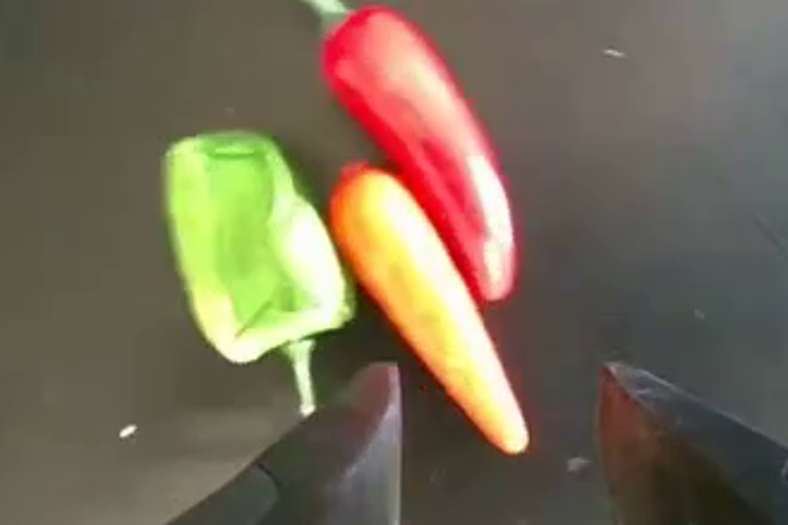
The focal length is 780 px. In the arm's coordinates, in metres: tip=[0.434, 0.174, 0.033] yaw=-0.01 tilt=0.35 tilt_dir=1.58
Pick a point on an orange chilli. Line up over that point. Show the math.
Orange chilli: pixel (427, 305)
Where the gripper would land: (503, 366)
Offset right in the picture ≈ -0.013 m
Offset up in the picture ≈ 0.011 m
Picture right, in the arm's axes = (cos(yaw), sin(yaw)) = (cos(-0.01), sin(-0.01)) = (1.000, -0.010)
Picture up, in the arm's axes = (-sin(yaw), cos(yaw)) = (0.010, 1.000)
Move = offset right * picture right + offset up * picture up = -0.013 * (1.000, -0.010) + 0.011 * (0.010, 1.000) = (-0.013, 0.011) m
Goal = tip + move = (0.434, 0.174) + (-0.013, 0.011) = (0.421, 0.185) m
Distance to move = sqrt((-0.013)^2 + 0.011^2) = 0.017 m
Lined up already (within 0.02 m)? 0.017 < 0.02, so yes
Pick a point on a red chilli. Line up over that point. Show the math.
Red chilli: pixel (425, 147)
Where the gripper would land: (503, 366)
Offset right in the picture ≈ -0.014 m
Offset up in the picture ≈ 0.037 m
Picture right, in the arm's axes = (cos(yaw), sin(yaw)) = (cos(-0.01), sin(-0.01)) = (1.000, -0.010)
Picture up, in the arm's axes = (-sin(yaw), cos(yaw)) = (0.010, 1.000)
Move = offset right * picture right + offset up * picture up = -0.014 * (1.000, -0.010) + 0.037 * (0.010, 1.000) = (-0.014, 0.037) m
Goal = tip + move = (0.434, 0.174) + (-0.014, 0.037) = (0.420, 0.211) m
Distance to move = sqrt((-0.014)^2 + 0.037^2) = 0.040 m
Lined up already (within 0.02 m)? 0.040 >= 0.02, so no
